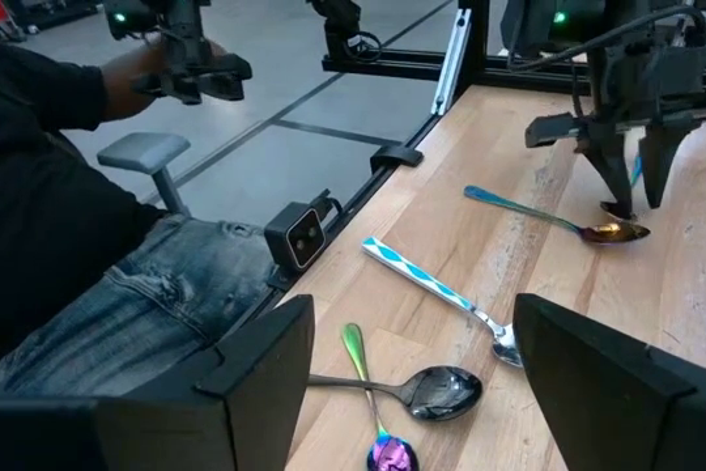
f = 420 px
whats the distance gripper tips -> the iridescent spoon at [391, 449]
Answer:
~0.181 metres
